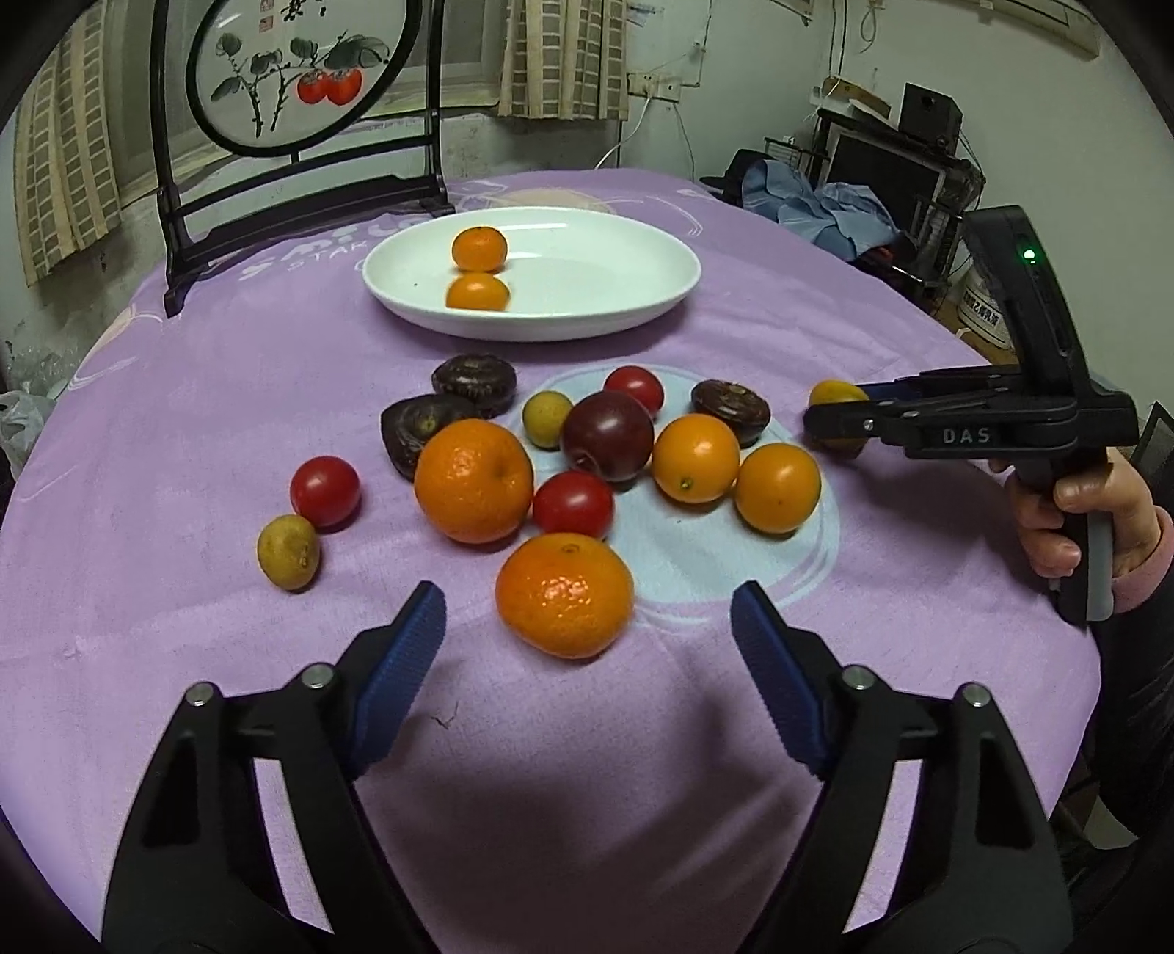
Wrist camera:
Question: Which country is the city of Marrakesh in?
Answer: Marrakesh is in Morocco.

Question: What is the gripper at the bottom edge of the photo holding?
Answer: Nothing; its jaws are open and empty.

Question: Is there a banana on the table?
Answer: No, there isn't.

Question: For this image, determine the depth of the mandarin at (x=566, y=595). Give it in cm.
Answer: 12.3 cm

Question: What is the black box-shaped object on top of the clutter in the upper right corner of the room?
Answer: A speaker.

Question: Determine the physical width of the mandarin at (x=566, y=595). Give it in cm.
Answer: 4.0 cm

